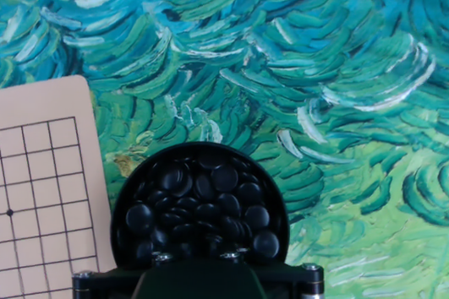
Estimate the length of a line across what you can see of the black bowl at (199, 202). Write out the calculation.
Actual size ≈ 12.3 cm
Edge pixels: (115, 207), (282, 200)
Size in pixels = √((282 − 115)² + (207 − 200)²) = 167 px
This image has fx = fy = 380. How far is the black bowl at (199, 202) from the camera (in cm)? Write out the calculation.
Depth = focal length × actual size / size in pixels = 380 × 12.3 / 167 = 28.0 cm
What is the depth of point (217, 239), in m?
0.286
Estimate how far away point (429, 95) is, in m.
0.312
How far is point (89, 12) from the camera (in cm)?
32.6
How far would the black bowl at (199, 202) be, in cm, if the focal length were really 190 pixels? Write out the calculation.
Depth = focal length × actual size / size in pixels = 190 × 12.3 / 167 = 14.0 cm
